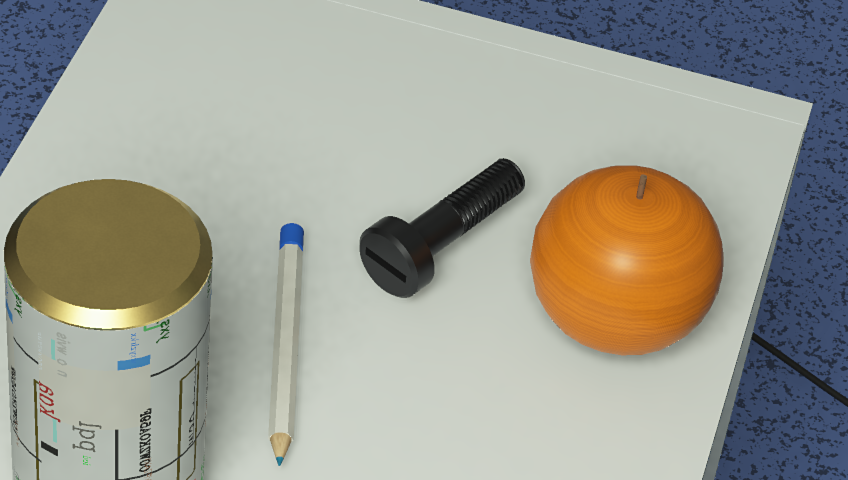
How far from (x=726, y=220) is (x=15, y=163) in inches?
11.04

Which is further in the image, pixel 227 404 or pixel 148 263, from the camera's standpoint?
pixel 227 404

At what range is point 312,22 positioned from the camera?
1100 mm

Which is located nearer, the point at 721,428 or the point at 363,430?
the point at 363,430

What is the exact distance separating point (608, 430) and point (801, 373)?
478 millimetres

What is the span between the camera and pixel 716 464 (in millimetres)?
1238

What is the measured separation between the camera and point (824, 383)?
1409 millimetres

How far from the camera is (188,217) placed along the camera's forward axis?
843mm

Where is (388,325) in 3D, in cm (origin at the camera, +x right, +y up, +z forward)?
(-1.3, -3.2, 98.3)

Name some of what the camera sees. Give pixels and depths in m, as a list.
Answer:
- pencil [286, 340]: 0.962 m
- can [108, 334]: 0.814 m

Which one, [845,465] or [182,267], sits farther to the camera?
[845,465]

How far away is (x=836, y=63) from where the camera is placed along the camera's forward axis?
1599 millimetres

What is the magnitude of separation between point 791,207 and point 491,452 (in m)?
0.601

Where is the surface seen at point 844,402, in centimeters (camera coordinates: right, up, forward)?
(22.5, -8.7, 140.2)

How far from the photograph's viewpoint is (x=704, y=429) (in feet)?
3.153

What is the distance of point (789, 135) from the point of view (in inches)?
42.38

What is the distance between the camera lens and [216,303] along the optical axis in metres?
0.984

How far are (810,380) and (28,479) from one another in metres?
0.630
